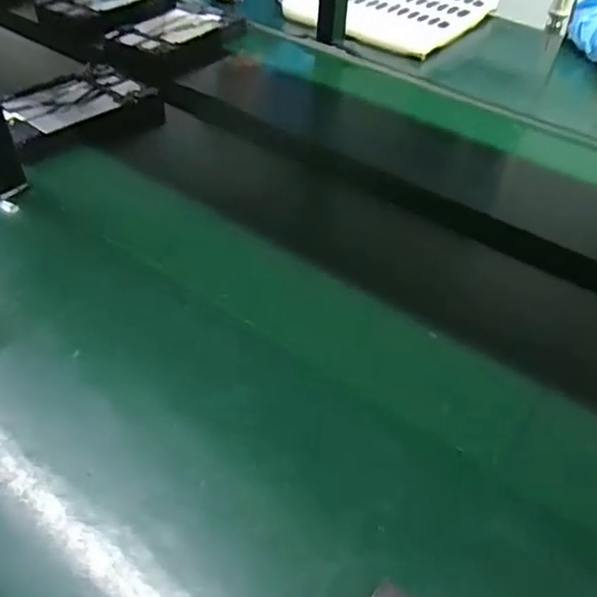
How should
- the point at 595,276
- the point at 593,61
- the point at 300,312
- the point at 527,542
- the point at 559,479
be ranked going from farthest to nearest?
the point at 593,61 > the point at 595,276 > the point at 300,312 > the point at 559,479 > the point at 527,542

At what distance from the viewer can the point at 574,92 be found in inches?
39.35

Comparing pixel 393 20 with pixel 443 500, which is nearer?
pixel 443 500

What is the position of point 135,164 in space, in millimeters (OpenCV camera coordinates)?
(-258, -210, 914)

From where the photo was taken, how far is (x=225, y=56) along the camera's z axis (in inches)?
45.64

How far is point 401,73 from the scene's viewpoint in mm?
1072

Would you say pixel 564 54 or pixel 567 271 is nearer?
pixel 567 271

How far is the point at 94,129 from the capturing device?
2.749ft

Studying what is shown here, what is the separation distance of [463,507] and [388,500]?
0.193 ft

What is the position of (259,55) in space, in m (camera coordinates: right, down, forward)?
(-0.078, -0.488, 1.181)

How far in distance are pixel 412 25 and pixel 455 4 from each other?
0.137 metres

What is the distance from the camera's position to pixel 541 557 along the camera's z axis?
1.275 ft

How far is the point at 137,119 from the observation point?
35.13 inches

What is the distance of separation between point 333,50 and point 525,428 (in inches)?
33.79

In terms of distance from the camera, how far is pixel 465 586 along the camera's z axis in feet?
1.209

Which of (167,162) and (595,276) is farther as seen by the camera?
(167,162)

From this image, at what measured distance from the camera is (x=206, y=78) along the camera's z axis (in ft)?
3.861

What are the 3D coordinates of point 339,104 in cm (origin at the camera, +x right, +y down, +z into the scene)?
(8.8, -39.9, 119.5)

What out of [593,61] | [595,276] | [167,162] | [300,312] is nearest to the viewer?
[300,312]

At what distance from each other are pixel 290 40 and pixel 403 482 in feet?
3.150

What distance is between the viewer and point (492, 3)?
121.4cm

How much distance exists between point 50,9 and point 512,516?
120.2cm

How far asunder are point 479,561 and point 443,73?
0.911 meters
